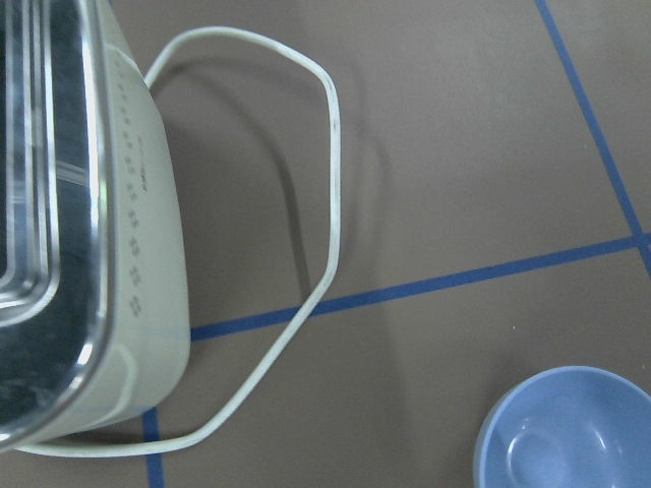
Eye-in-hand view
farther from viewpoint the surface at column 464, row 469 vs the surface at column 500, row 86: The surface at column 500, row 86.
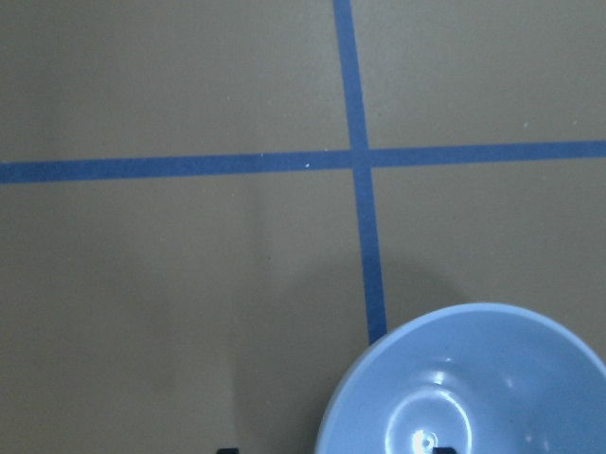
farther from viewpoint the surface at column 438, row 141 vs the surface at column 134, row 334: The surface at column 438, row 141.
